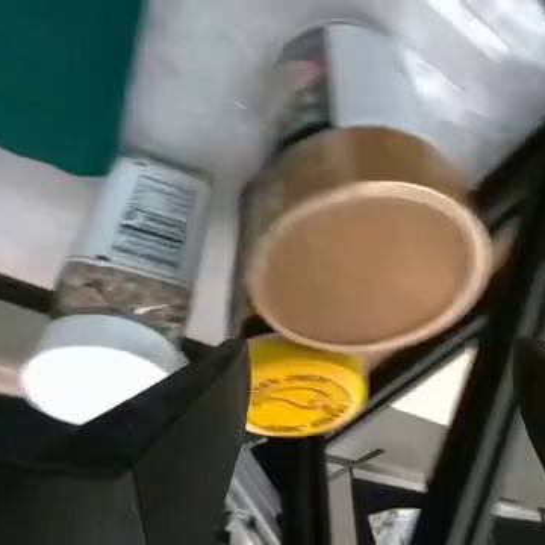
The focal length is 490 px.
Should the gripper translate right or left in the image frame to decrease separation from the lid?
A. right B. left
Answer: B
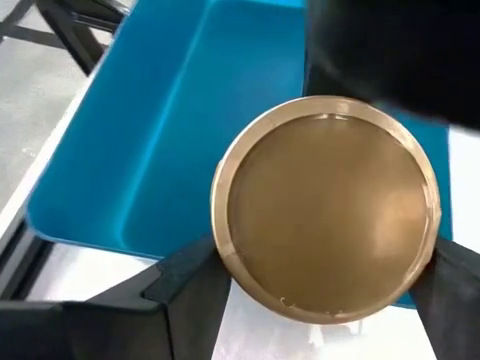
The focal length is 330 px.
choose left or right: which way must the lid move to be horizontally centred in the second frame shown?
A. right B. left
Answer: B
